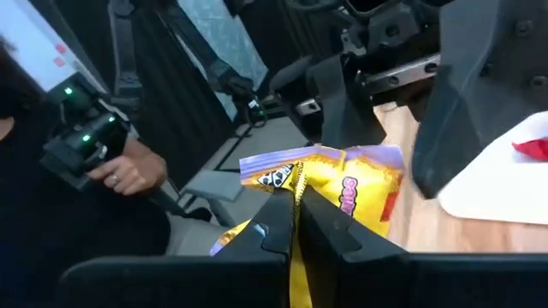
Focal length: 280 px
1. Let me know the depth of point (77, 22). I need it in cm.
Estimated at 191.9 centimetres.
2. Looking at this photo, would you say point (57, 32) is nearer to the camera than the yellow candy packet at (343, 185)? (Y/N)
N.
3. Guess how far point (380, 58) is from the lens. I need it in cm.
Roughly 15.7 centimetres.
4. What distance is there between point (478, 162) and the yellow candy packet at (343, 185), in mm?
Estimated: 310 millimetres.
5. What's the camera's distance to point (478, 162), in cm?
Around 32.5 centimetres.
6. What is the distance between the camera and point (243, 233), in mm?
67 millimetres from the camera.
